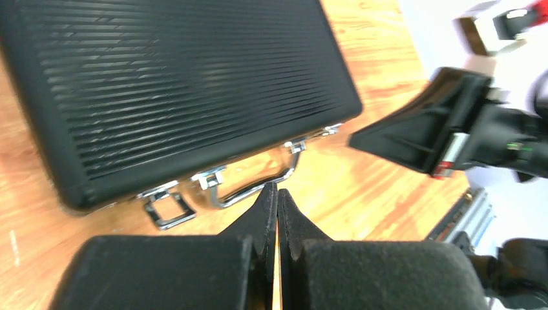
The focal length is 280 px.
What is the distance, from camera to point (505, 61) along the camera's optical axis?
0.796 feet

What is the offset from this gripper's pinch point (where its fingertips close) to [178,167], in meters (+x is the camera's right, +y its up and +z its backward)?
(-0.064, 0.012, -0.031)

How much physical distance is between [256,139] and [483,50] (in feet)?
0.716

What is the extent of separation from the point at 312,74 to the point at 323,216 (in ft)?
0.536

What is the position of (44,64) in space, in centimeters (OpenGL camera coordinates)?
(-12.8, 5.1, -15.0)

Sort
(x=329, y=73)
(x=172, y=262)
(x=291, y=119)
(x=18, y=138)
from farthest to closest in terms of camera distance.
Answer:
1. (x=329, y=73)
2. (x=291, y=119)
3. (x=18, y=138)
4. (x=172, y=262)

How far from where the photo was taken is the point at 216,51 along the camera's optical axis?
0.726ft

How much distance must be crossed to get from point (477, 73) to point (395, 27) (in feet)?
1.319

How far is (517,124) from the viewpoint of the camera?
25.3cm

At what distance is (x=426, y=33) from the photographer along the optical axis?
26.60 inches

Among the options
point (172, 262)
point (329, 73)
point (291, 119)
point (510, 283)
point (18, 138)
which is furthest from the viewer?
point (510, 283)

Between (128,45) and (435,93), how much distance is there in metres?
0.259

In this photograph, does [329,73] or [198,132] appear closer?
[198,132]

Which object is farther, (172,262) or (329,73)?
(329,73)

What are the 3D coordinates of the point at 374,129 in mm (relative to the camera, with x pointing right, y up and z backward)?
(96, 28, -279)

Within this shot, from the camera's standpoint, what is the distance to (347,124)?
404 mm

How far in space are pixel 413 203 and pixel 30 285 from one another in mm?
476

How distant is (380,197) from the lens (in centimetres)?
40.8

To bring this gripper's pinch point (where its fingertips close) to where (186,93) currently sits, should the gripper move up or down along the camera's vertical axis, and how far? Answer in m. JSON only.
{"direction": "up", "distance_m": 0.063}

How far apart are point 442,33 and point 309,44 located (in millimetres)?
530

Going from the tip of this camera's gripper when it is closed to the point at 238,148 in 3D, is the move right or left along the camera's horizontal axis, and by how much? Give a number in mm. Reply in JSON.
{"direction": "left", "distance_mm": 30}

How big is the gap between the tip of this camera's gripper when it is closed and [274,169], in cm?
15.7

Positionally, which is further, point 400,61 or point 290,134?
point 400,61

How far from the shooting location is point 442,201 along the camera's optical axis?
0.525m

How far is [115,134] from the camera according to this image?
0.162 meters

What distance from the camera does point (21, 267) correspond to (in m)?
0.171

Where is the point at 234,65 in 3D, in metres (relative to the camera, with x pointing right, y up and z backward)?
(-0.036, 0.076, -0.228)
